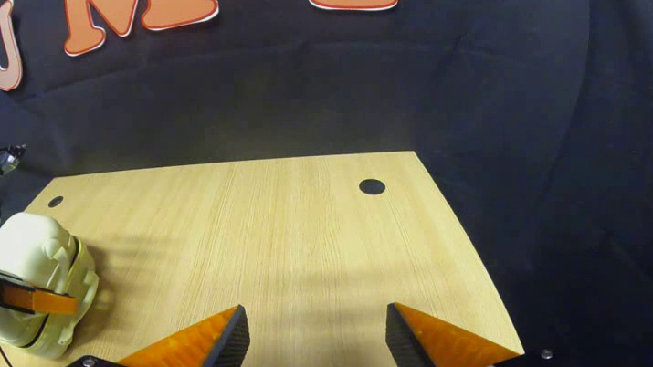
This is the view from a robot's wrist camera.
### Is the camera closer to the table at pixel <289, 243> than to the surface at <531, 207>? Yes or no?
yes

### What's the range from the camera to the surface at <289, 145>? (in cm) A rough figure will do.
66

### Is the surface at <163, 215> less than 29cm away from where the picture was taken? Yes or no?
no

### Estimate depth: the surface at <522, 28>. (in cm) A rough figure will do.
44

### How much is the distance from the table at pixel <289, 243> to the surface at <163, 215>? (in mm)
265

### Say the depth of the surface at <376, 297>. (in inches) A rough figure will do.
15

